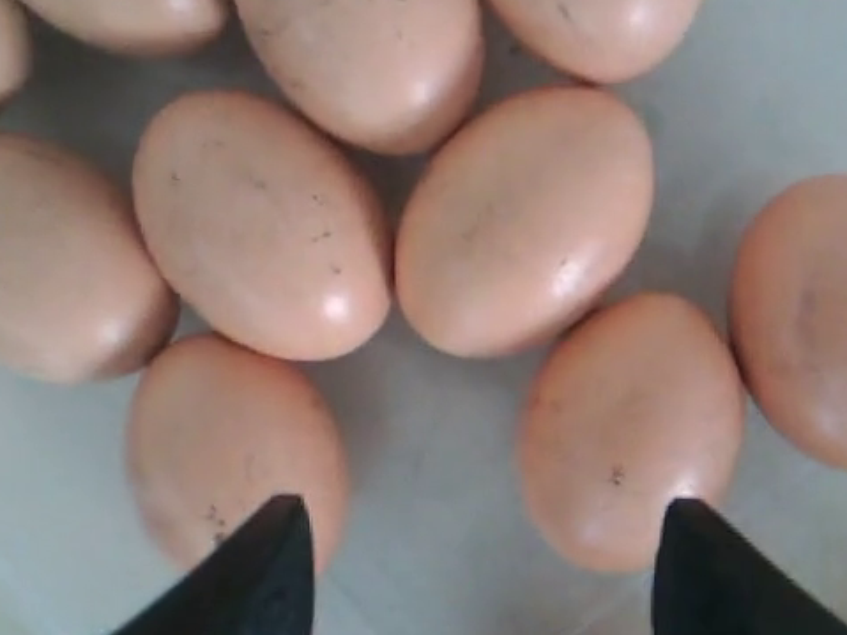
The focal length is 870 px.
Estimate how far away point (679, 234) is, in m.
0.192
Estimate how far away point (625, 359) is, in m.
0.153
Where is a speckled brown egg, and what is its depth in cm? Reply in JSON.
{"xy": [232, 428], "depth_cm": 16.3}
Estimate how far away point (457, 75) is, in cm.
15.3
